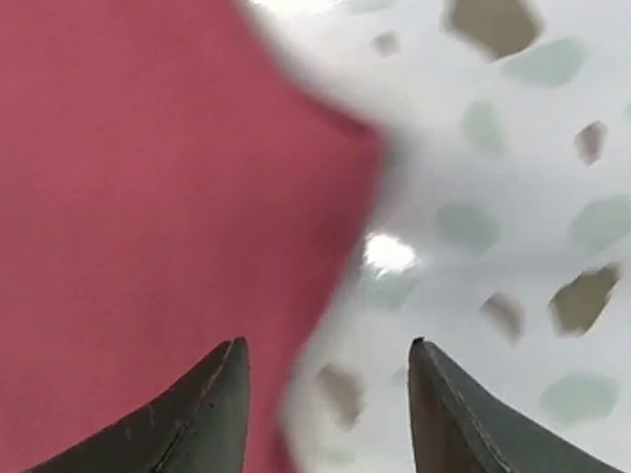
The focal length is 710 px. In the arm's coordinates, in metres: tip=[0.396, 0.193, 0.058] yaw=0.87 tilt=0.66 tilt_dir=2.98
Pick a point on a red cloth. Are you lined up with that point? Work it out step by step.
Red cloth: at (38, 176)
Spot straight below the gripper: (392, 289)
Error right in the picture: about -0.114 m
Error up in the picture: about 0.024 m
Picture right, in the arm's axes = (cos(yaw), sin(yaw)) = (cos(0.87), sin(0.87)) = (0.645, 0.764)
Picture up, in the arm's axes = (-sin(yaw), cos(yaw)) = (-0.764, 0.645)
Move = error right * picture right + error up * picture up = -0.114 * (0.645, 0.764) + 0.024 * (-0.764, 0.645) = (-0.092, -0.072) m
Target = tip + move = (0.396, 0.193) + (-0.092, -0.072) = (0.304, 0.121) m
Length of the move = sqrt((-0.092)^2 + (-0.072)^2) = 0.117 m
Lined up (within 0.02 m)? 0.117 >= 0.02, so no
